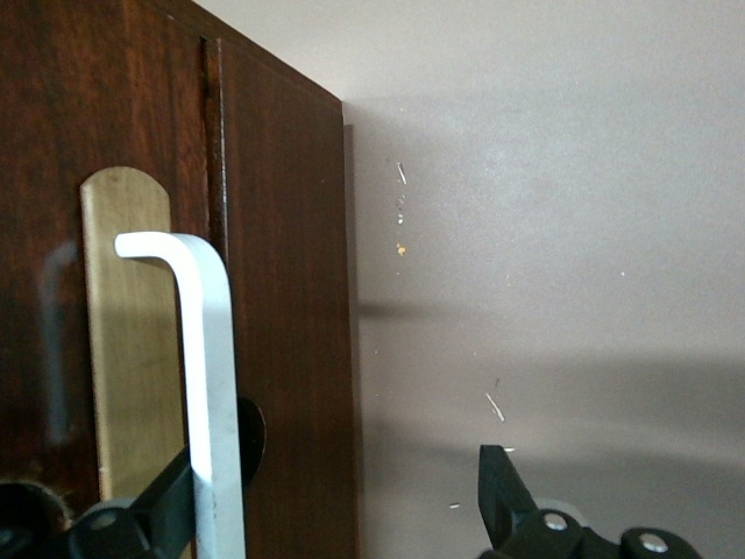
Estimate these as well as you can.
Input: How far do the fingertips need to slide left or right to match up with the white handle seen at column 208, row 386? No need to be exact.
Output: 4 centimeters left.
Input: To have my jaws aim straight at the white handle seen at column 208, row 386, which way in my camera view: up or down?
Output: Up.
